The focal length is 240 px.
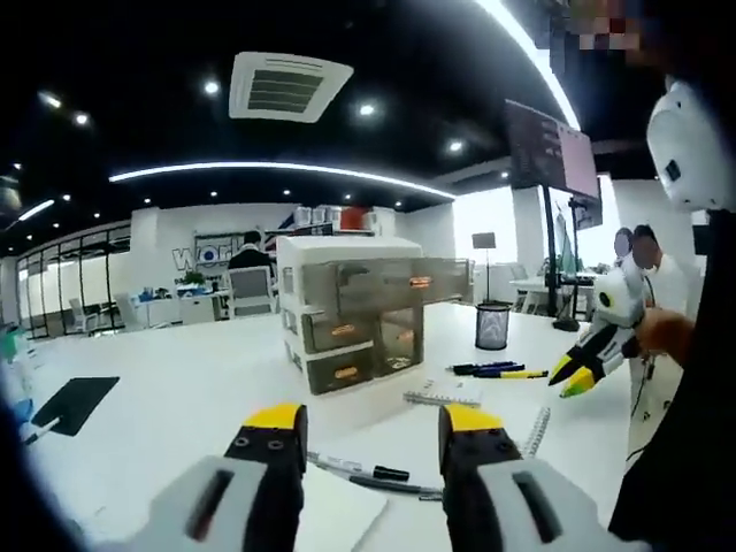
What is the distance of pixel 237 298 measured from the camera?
2119 millimetres

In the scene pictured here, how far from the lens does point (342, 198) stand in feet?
18.677

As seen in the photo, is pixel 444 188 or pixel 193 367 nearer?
pixel 193 367

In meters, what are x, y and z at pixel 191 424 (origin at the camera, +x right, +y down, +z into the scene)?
(-0.255, 0.186, 0.230)

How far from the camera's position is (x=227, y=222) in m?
4.471

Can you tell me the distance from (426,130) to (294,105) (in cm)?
198.5

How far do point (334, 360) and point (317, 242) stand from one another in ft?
0.619

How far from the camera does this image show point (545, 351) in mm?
439

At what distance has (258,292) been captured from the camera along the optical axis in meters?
2.172

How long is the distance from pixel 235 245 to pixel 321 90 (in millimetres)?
4117

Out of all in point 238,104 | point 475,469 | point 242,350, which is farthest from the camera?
point 238,104

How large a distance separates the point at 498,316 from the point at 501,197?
16.810ft

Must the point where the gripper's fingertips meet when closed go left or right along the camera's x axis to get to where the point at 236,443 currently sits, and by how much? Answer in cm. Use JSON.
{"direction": "left", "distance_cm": 4.4}

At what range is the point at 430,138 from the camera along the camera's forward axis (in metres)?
3.071

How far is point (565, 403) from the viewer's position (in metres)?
0.243

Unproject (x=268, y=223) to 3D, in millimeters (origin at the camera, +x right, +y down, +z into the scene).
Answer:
(-2393, -1568, 5032)

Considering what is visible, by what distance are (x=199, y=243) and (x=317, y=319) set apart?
5.393 m

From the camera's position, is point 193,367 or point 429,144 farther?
point 429,144

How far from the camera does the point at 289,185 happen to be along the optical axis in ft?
15.128

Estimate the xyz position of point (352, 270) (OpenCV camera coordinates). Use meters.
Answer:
(-0.021, -0.021, 0.242)

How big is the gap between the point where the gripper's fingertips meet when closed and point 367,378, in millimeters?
276

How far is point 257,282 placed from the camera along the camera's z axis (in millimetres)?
2151

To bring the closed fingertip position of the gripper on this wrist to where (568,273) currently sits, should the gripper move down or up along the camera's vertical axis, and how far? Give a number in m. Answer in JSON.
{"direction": "up", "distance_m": 0.124}

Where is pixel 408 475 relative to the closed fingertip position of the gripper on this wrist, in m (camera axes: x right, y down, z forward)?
(0.036, 0.123, 0.056)

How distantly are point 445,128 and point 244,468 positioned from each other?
3751 millimetres

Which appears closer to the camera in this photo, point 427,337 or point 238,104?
point 427,337

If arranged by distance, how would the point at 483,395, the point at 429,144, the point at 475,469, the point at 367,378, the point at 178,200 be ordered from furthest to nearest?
the point at 178,200 → the point at 429,144 → the point at 367,378 → the point at 483,395 → the point at 475,469
